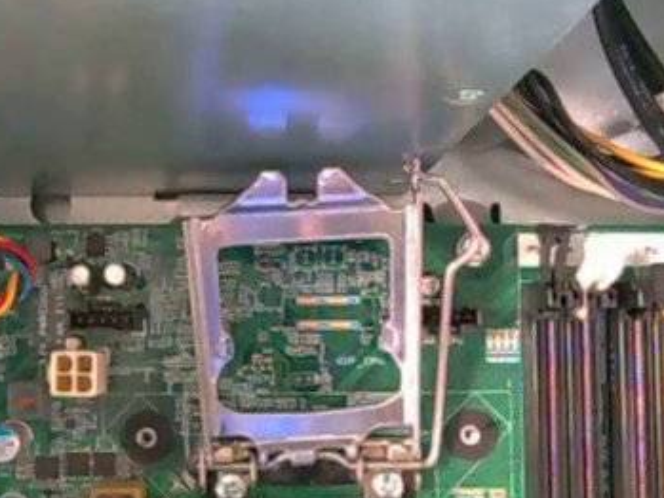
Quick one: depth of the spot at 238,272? approx. 17.7 cm
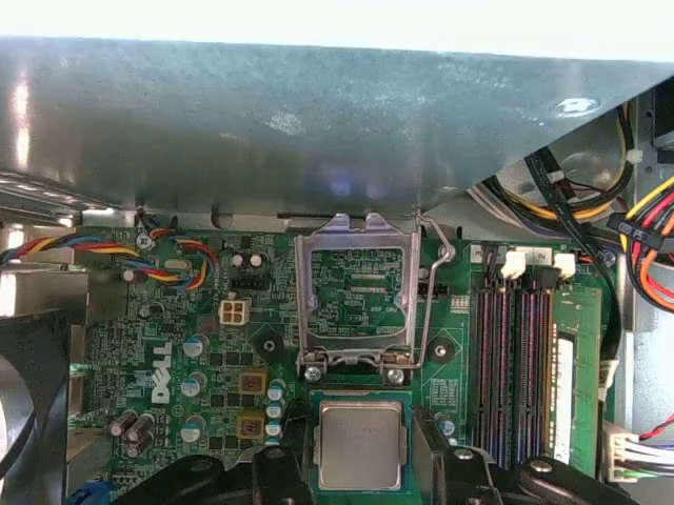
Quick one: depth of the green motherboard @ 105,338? approx. 18.1 cm
